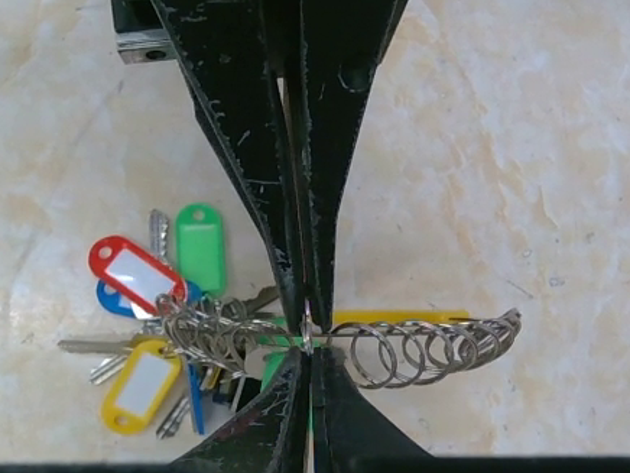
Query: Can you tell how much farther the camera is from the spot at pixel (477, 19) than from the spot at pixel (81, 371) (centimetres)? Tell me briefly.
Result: Estimated 9.4 cm.
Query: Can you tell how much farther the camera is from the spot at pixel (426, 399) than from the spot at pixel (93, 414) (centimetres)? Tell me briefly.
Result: Estimated 4.3 cm.
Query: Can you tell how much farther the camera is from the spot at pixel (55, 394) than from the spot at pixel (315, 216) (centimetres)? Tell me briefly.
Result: Estimated 10.6 cm.
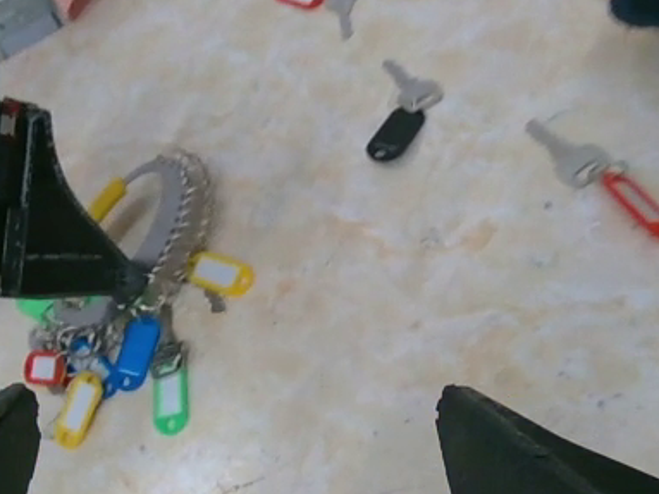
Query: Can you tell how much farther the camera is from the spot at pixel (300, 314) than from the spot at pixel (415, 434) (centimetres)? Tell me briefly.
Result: Estimated 5.5 cm.
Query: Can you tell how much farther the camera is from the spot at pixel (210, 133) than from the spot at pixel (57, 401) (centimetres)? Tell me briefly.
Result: Estimated 6.9 cm.
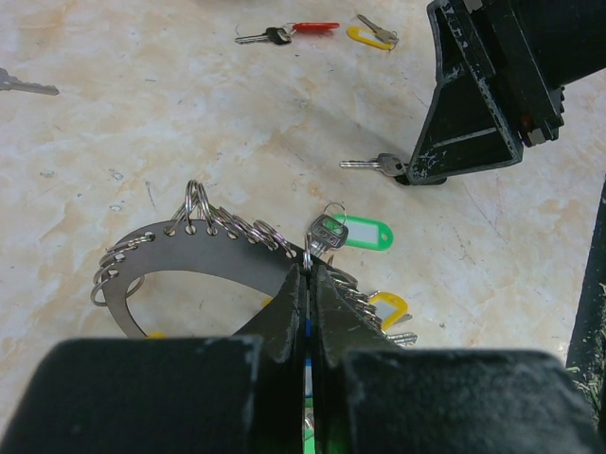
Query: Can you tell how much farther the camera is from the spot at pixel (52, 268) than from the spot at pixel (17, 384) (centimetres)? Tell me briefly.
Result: Estimated 2.8 cm.
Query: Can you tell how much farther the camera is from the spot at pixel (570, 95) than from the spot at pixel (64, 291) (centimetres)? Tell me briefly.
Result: Estimated 23.1 cm.
